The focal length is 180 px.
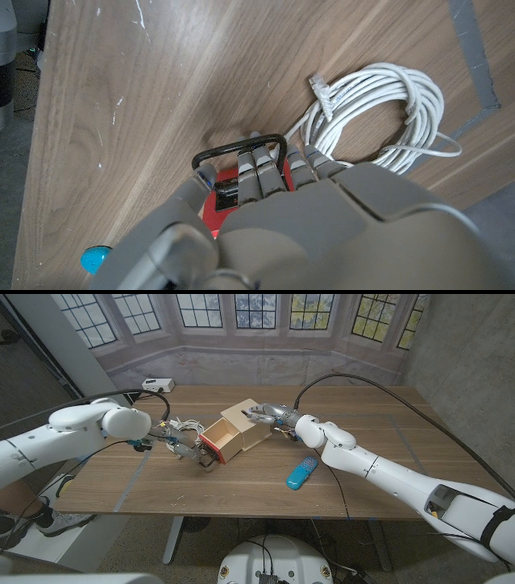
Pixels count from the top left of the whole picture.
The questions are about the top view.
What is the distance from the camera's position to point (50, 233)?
0.274 meters

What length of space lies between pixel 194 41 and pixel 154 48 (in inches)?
1.45

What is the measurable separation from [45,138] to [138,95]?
115 millimetres

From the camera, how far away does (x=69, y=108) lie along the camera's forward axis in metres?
0.178

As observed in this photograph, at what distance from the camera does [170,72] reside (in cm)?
17.3

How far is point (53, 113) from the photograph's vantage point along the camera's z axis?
0.179m

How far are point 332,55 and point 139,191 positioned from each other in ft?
0.943

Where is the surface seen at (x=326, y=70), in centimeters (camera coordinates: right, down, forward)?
(7.9, -7.9, 19.2)

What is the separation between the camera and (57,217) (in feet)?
0.844

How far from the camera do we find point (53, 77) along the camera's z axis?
162 millimetres

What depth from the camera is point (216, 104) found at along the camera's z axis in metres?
0.196

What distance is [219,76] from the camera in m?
0.181

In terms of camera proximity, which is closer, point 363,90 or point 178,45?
point 178,45

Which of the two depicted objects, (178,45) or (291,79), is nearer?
(178,45)

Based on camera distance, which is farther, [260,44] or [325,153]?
[325,153]

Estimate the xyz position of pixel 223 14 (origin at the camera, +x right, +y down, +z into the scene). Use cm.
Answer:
(-2.5, -10.7, 15.4)

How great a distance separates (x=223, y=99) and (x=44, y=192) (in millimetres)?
258

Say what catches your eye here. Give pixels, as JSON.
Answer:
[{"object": "black wire handle", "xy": [240, 148]}]
